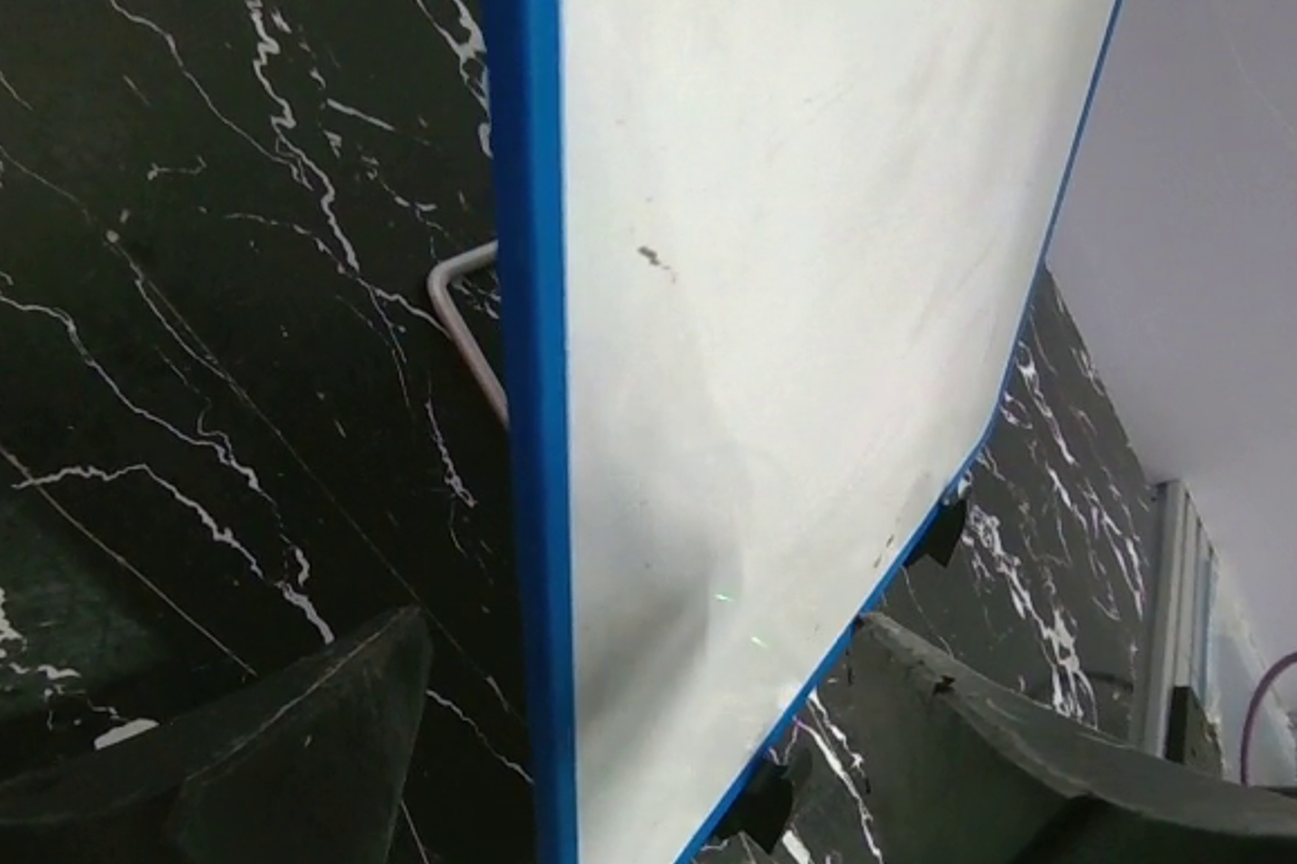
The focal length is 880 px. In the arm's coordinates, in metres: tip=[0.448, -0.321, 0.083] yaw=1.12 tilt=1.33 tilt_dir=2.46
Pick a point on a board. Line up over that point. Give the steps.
Board: pixel (782, 185)
Where the gripper would land: (631, 633)
Offset right in the picture ~ -0.015 m (measured parallel to the ground, though from here the point appears right of the landing spot)
Offset up in the picture ~ 0.056 m
Picture right, in the arm's axes = (cos(yaw), sin(yaw)) = (cos(1.12), sin(1.12)) = (0.436, 0.900)
Picture up, in the arm's axes = (-sin(yaw), cos(yaw)) = (-0.900, 0.436)
Move = offset right * picture right + offset up * picture up = -0.015 * (0.436, 0.900) + 0.056 * (-0.900, 0.436) = (-0.057, 0.011) m
New position = tip + move = (0.448, -0.321) + (-0.057, 0.011) = (0.391, -0.310) m
Distance to move = sqrt((-0.057)**2 + 0.011**2) = 0.058 m
Already lined up (within 0.02 m)? 0.058 >= 0.02, so no
